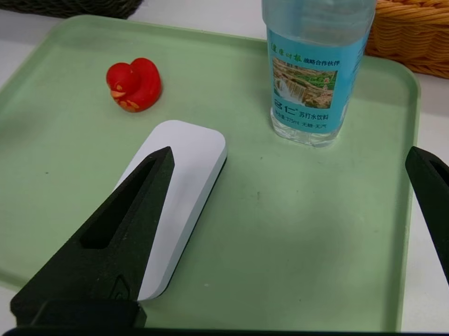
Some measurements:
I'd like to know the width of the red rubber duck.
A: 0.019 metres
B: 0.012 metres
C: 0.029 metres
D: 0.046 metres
D
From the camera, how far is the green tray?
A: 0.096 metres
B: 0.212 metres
B
